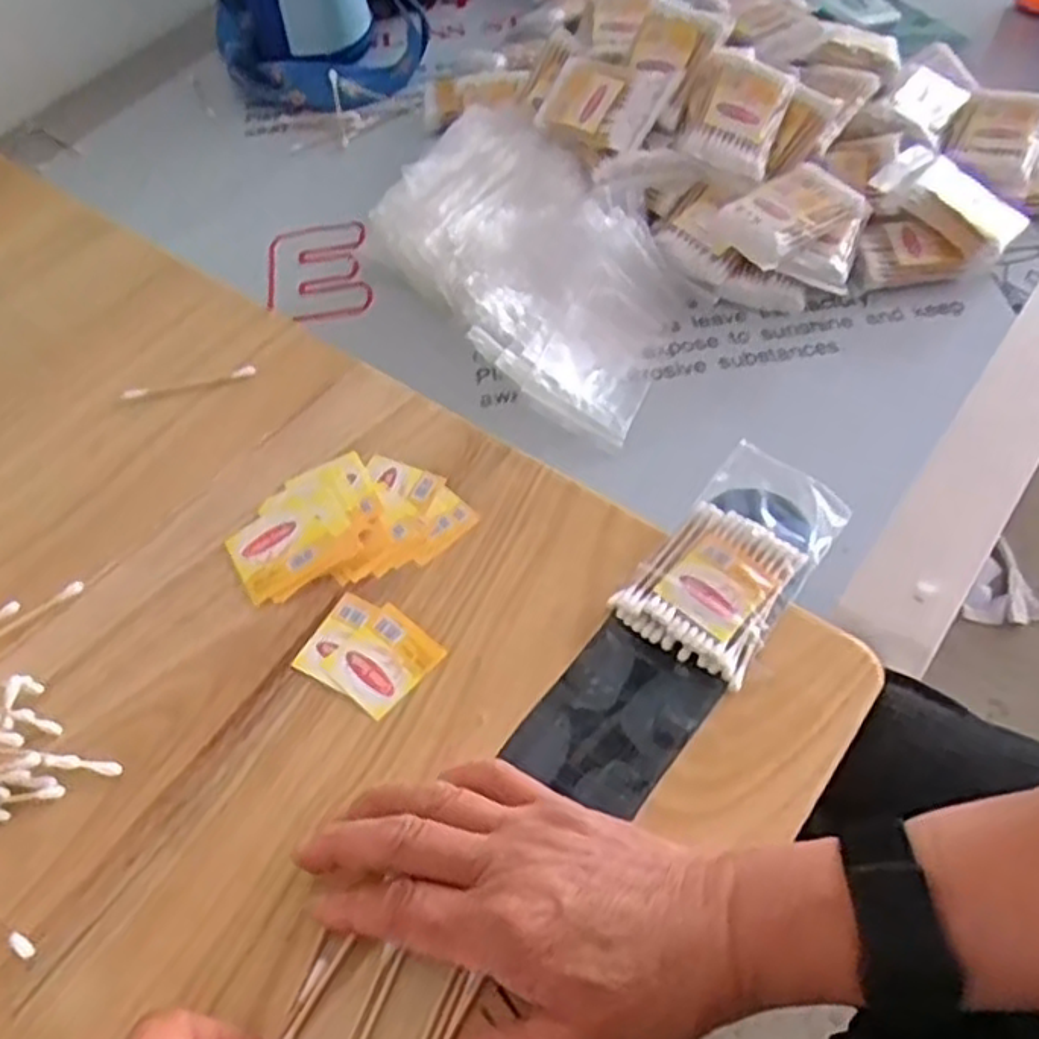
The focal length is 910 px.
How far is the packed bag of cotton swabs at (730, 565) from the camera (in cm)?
42.5
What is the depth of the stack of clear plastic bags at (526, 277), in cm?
58.9
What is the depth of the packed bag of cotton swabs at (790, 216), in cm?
57.1
